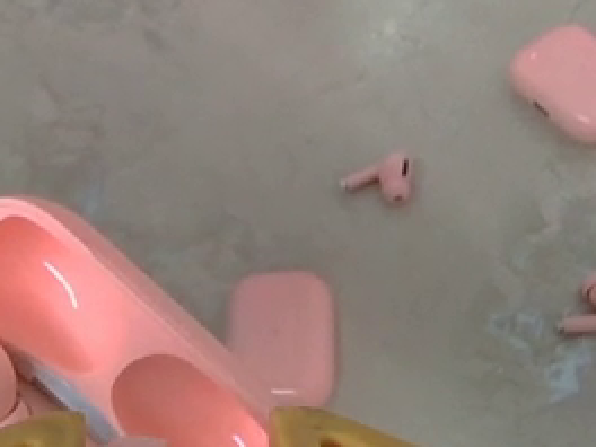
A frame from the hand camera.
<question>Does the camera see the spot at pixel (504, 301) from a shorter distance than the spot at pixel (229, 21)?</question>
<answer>Yes.</answer>
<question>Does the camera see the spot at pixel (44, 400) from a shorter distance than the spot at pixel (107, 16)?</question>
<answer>Yes.</answer>
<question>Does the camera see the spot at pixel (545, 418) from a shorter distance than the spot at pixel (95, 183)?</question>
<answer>Yes.</answer>
